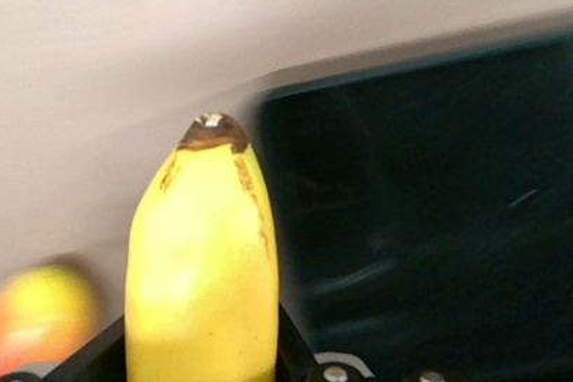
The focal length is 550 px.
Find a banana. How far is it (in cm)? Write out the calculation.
Position in the image: (201, 279)
Edges: (126, 284), (278, 284)
Size in pixels = 278 − 126 = 152 px
Real size ≈ 3.6 cm
Distance = focal length × real size / size in pixels = 550 × 3.6 / 152 = 13.0 cm
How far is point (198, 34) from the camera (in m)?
0.298
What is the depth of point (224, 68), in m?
0.303
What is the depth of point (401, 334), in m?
0.341
